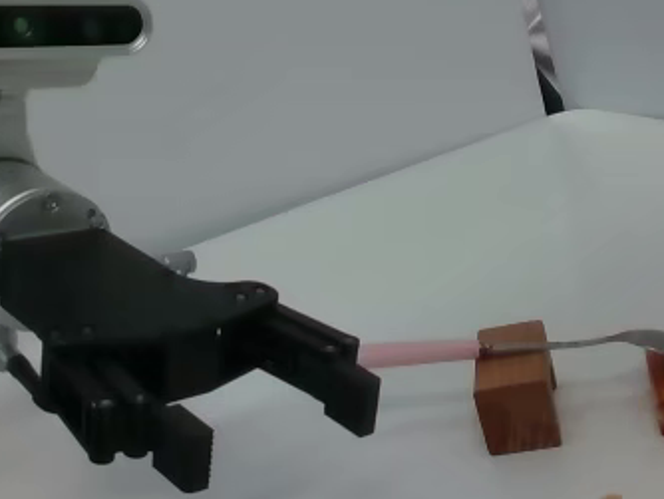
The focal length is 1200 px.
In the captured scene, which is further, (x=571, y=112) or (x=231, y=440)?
(x=571, y=112)

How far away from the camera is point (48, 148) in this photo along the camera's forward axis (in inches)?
34.78

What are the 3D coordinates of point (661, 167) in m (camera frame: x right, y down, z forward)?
(0.216, -0.054, 0.796)

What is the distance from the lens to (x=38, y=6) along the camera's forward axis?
0.425 metres

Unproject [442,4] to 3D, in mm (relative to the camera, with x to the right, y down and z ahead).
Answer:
(89, -196, 957)

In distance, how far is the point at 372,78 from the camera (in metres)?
0.951

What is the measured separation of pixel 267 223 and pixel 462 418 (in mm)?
407

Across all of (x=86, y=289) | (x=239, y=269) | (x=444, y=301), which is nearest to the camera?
(x=86, y=289)

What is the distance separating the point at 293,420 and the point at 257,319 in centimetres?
16.6

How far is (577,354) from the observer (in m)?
0.569

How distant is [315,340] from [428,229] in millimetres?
391

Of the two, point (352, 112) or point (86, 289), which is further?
point (352, 112)

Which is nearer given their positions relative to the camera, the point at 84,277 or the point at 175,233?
the point at 84,277

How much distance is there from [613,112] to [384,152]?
0.599 ft

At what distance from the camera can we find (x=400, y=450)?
0.524 meters

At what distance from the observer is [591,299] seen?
62.3 cm

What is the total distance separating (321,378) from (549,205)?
1.327 feet

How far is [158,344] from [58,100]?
20.71 inches

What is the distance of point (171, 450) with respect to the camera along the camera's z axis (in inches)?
14.53

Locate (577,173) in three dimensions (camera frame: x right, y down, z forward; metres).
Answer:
(0.169, -0.052, 0.834)

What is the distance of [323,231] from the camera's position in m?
0.861

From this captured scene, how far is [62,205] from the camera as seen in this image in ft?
1.553

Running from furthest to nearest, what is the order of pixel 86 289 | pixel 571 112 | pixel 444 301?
pixel 571 112, pixel 444 301, pixel 86 289
